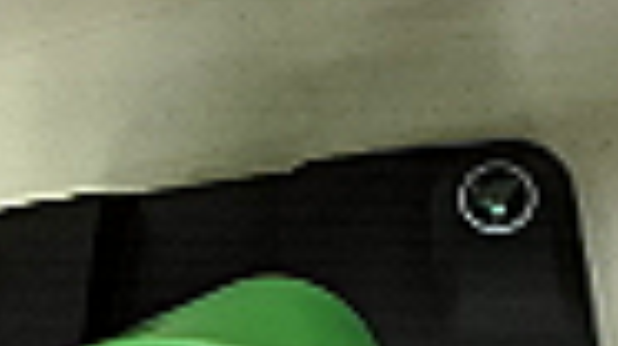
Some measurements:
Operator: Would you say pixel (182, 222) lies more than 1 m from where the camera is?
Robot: No
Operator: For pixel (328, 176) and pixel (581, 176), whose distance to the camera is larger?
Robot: Pixel (581, 176)
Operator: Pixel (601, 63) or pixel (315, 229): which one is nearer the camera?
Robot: Pixel (315, 229)
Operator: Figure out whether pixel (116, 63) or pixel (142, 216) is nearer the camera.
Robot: Pixel (142, 216)
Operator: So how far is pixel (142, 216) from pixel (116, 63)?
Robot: 0.464 m
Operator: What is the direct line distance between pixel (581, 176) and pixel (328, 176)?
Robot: 0.365 m
